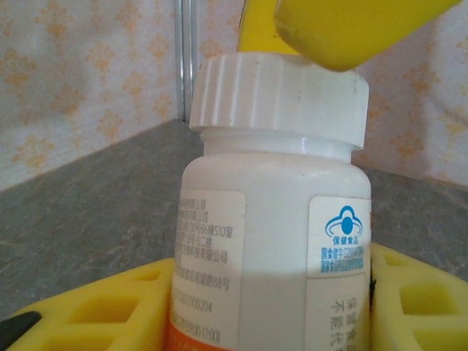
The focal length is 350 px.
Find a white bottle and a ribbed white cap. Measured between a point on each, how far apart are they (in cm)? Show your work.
White bottle: at (272, 273), depth ≈ 6.3 cm
Ribbed white cap: at (266, 91), depth ≈ 6.9 cm
Gap across the image ≈ 3.4 cm
Depth gap = 6.9 - 6.3 = 0.6 cm
Total distance = sqrt(gap across the image^2 + depth gap^2) = sqrt(3.4^2 + 0.6^2) = 3.5 cm
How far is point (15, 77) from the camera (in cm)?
47.4
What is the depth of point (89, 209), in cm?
45.4
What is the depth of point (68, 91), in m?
0.552
